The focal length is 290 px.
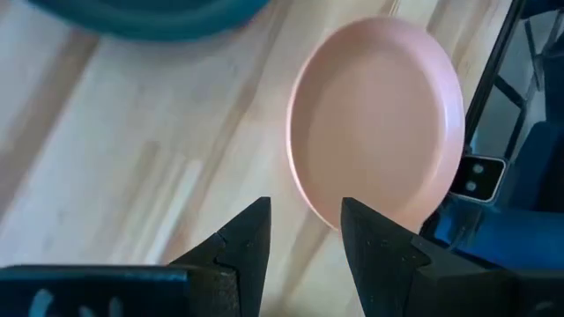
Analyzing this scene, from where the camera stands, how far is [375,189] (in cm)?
26.5

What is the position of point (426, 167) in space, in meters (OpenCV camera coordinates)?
(0.145, 0.007, 0.287)

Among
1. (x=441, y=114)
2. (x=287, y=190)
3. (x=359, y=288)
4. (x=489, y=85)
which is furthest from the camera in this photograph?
(x=489, y=85)

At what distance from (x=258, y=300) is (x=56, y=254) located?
160mm

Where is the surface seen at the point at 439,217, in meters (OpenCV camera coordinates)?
(0.159, 0.059, 0.290)

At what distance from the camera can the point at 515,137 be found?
0.346 meters

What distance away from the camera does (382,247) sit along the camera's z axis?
7.2 centimetres

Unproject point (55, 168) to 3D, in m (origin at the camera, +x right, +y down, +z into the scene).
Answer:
(-0.136, 0.005, 0.168)

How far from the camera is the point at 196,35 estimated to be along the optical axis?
166 millimetres

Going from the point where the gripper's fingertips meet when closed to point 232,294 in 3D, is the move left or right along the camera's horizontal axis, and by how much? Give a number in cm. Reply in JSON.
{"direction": "left", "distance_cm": 1.9}

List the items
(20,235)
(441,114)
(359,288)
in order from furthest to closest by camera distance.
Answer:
(441,114) > (20,235) > (359,288)

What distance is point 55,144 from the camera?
167 millimetres

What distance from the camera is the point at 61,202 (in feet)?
0.561

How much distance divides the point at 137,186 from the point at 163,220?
2.9 cm

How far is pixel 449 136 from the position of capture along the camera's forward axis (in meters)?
0.281

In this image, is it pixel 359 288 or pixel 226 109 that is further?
pixel 226 109

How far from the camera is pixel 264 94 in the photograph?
0.215 m

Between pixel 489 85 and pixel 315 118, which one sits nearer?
pixel 315 118

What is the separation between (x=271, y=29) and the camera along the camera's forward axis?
213 millimetres

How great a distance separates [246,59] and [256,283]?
17.0cm

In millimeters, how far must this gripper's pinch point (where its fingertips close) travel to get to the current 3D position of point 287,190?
121

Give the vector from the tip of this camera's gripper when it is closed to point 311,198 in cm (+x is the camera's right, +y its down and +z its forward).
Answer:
(1.2, 1.1, 11.7)

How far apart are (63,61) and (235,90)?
0.337ft

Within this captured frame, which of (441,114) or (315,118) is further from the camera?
(441,114)

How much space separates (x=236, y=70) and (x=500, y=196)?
25.3 centimetres

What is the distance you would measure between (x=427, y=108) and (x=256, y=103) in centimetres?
17.6

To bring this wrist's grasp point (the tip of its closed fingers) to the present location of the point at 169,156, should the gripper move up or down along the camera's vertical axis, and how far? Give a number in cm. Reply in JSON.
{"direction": "up", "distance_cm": 2.2}
